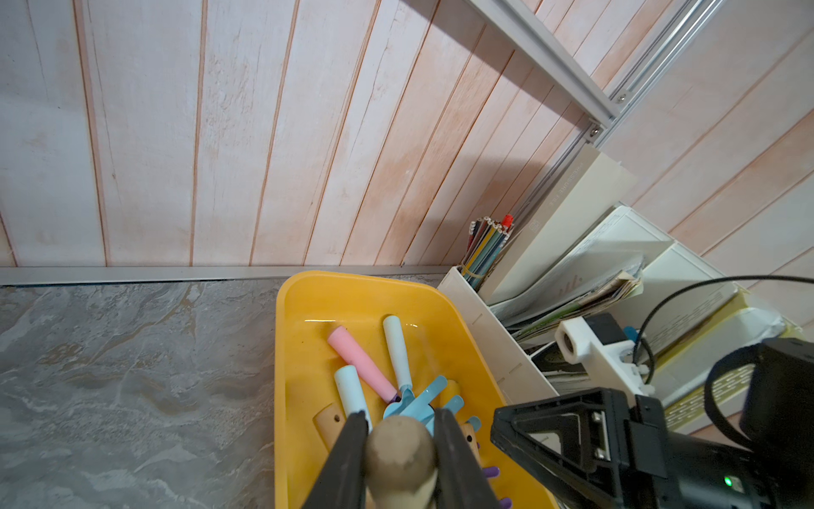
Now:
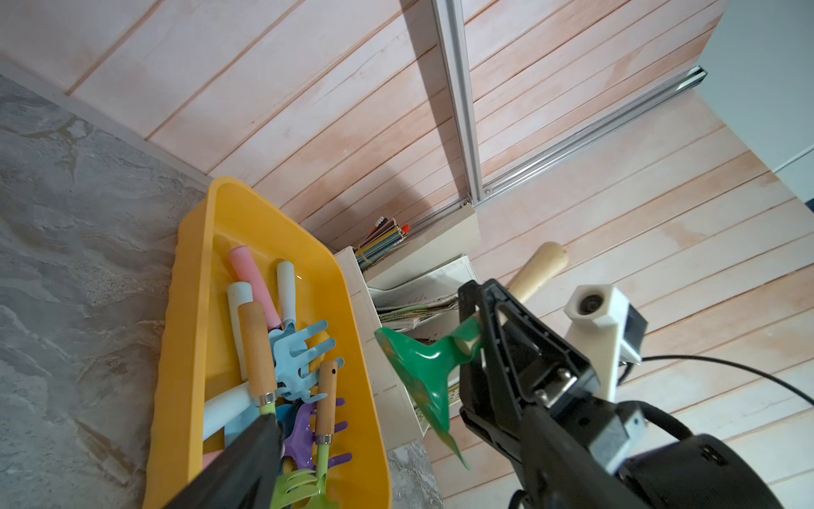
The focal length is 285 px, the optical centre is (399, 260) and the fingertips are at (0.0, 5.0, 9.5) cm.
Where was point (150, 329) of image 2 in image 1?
[272, 452]
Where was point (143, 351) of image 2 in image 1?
[269, 478]
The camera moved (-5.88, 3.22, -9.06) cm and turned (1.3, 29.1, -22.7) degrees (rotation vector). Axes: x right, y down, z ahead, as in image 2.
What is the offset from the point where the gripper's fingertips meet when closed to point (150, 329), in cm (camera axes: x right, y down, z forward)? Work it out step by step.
In image 1: (272, 452)
Lens distortion: small
Without the rotation = (272, 452) rotated by (-1.3, -29.1, 22.7) degrees = (-125, 444)
Shift in x = -125 − 150 = -275 px
Pixels from centre = -125 − 399 = -524 px
Depth = (focal length × move right − pixels from centre × move ahead) ÷ shift = (285 × (-5.88) − (-524) × (-9.06)) ÷ (-275) = (-1675.8 − 4747.44) ÷ (-275) = -6423.24 ÷ (-275) = 23.4 cm
Right of the camera ≈ -20.5 cm
Down from the camera ≈ 5.3 cm
From the fingertips = (right, down, depth) − fingertips = (-20.5, 5.3, 23.4) − (0.0, 5.0, 9.5) = (-20.5, 0.3, 13.9) cm
Between the fingers? no
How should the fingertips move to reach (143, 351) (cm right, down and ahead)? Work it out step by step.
In image 1: (269, 478)
Lens distortion: small
Without the rotation = (269, 478) rotated by (-1.3, -29.1, 22.7) degrees = (-161, 490)
Shift in x = -161 − 143 = -304 px
Pixels from centre = -161 − 399 = -560 px
Depth = (focal length × move right − pixels from centre × move ahead) ÷ shift = (285 × (-5.88) − (-560) × (-9.06)) ÷ (-304) = (-1675.8 − 5073.6) ÷ (-304) = -6749.4 ÷ (-304) = 22.2 cm
Right of the camera ≈ -20.0 cm
Down from the camera ≈ 6.7 cm
From the fingertips = (right, down, depth) − fingertips = (-20.0, 6.7, 22.2) − (0.0, 5.0, 9.5) = (-20.0, 1.7, 12.7) cm
Between the fingers? no
